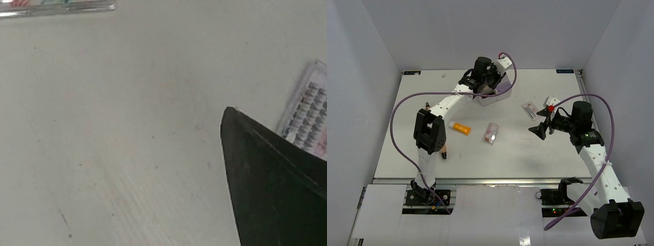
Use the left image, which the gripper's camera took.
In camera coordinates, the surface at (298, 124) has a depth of 0.396 metres.
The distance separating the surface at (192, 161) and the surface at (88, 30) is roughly 0.141 metres.
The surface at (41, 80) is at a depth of 0.363 metres.
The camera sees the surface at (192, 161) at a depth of 0.370 metres.
